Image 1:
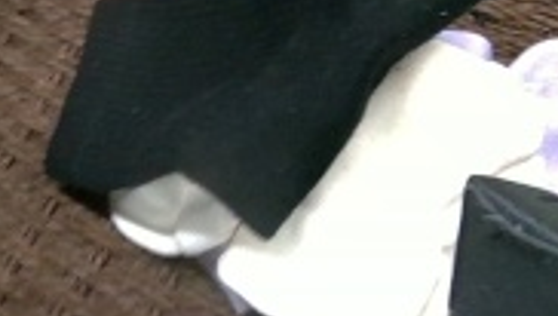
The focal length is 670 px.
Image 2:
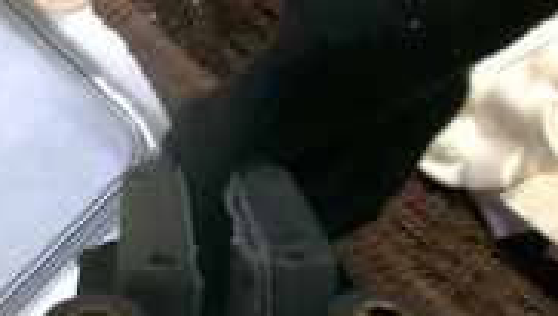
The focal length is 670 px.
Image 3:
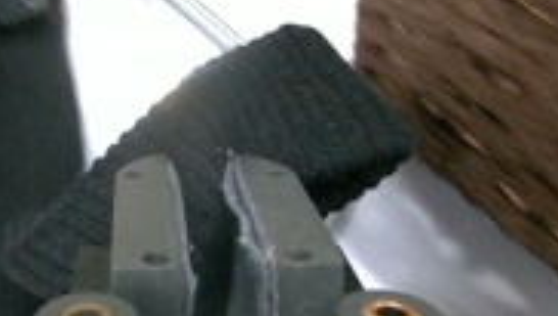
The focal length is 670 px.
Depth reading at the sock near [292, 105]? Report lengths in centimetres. 14.2 cm
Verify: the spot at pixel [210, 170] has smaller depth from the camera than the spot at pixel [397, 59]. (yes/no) Yes
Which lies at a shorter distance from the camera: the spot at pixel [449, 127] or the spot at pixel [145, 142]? The spot at pixel [145, 142]
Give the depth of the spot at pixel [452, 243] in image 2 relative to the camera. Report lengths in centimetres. 31.7 cm
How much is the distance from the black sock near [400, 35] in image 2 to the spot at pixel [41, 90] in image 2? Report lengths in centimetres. 29.1 cm
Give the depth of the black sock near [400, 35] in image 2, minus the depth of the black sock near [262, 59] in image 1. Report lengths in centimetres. -6.5 cm
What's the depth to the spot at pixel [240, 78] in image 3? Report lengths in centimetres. 14.9 cm
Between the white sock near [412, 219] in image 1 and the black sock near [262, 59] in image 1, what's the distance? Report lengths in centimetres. 5.6 cm
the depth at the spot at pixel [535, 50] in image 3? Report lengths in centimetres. 13.5 cm
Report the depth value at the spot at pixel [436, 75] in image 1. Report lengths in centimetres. 17.6 cm
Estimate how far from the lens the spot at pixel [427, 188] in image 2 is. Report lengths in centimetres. 32.6 cm
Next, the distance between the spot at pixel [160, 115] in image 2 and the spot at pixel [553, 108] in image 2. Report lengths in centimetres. 17.5 cm
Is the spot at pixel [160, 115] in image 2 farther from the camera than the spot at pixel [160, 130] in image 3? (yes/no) Yes
